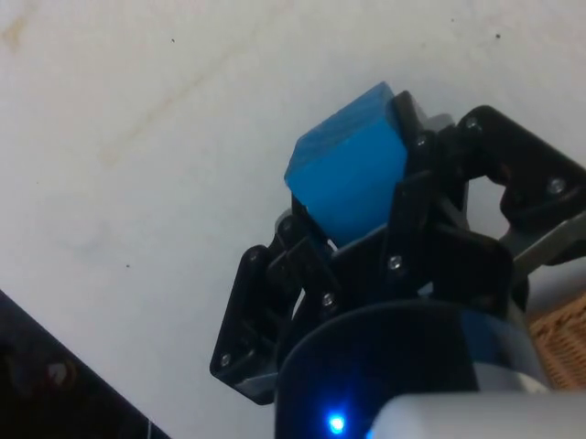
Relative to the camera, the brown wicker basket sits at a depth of 0.458 m.
